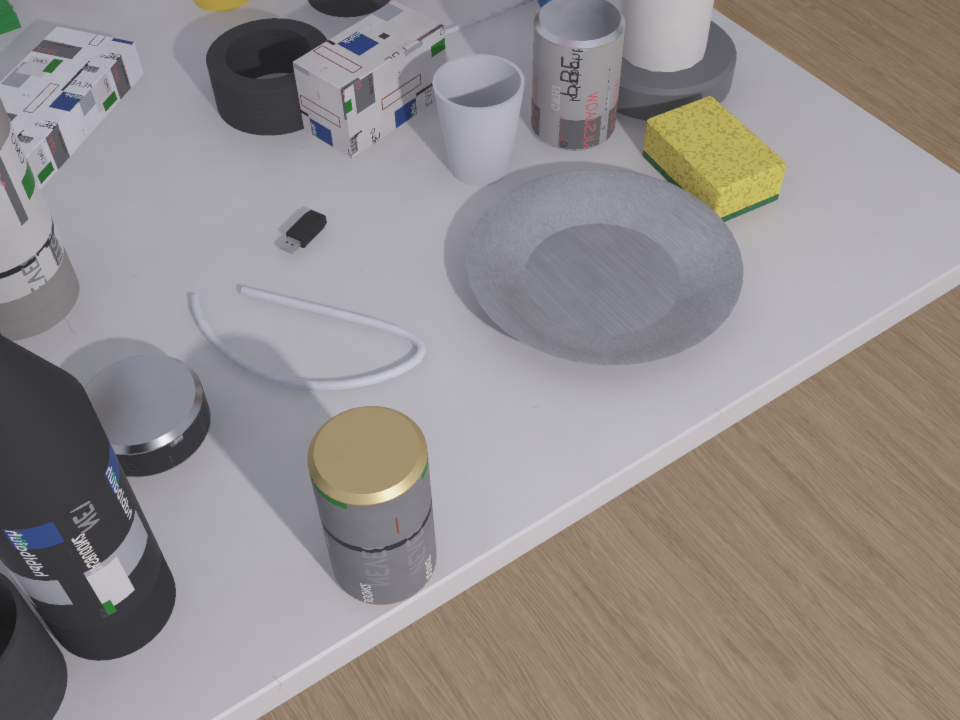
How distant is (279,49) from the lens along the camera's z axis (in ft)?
3.281

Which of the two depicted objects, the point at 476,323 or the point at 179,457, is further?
the point at 476,323

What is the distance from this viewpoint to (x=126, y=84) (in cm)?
99.9

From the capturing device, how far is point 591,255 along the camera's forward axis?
2.803ft

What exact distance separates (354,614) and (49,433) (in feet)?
0.767

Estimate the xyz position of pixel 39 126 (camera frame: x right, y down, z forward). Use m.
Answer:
(-0.371, -0.197, 0.916)

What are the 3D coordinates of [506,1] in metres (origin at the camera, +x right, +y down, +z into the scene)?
(0.027, -0.360, 1.092)

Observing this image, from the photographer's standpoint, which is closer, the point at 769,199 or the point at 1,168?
the point at 1,168

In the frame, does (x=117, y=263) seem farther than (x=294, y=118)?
No

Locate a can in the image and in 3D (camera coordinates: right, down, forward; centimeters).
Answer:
(150, 412), at (-21.9, 3.5, 72.2)

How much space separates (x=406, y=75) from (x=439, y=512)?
41.4cm

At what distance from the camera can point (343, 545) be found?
2.025ft

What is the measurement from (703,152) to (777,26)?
78.91 inches

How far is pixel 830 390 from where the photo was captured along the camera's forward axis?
6.423 ft

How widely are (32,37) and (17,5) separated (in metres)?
0.064

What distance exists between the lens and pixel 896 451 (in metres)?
1.871

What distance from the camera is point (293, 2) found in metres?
1.096

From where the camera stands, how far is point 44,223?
0.777 metres
